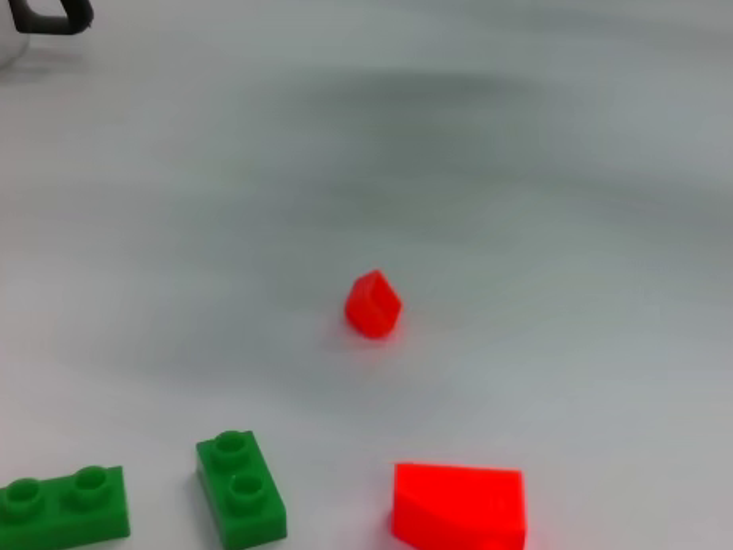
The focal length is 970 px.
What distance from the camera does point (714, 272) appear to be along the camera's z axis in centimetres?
35.0

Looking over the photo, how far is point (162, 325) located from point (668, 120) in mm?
277

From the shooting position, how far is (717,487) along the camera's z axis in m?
0.259

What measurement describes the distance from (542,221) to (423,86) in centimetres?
15.0

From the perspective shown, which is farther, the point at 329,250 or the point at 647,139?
the point at 647,139

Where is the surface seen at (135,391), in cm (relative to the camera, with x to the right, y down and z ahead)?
(-6.8, 3.5, 28.9)

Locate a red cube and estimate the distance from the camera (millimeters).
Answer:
(374,304), 309 millimeters

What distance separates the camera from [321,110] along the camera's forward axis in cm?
47.4

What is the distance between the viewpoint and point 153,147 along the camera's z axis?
0.435 meters

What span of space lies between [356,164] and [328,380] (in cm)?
15.1

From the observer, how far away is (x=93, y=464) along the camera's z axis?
10.33 inches

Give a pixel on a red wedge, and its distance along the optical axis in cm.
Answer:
(458, 519), 22.9 cm

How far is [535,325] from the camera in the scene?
0.320 meters

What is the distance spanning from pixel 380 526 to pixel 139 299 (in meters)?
0.129

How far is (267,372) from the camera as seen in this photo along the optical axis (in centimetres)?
29.7

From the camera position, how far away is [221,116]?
0.465m

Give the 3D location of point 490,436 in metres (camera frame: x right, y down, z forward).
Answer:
(0.035, 0.045, 0.275)

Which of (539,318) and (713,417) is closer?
(713,417)

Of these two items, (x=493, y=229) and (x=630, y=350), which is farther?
(x=493, y=229)
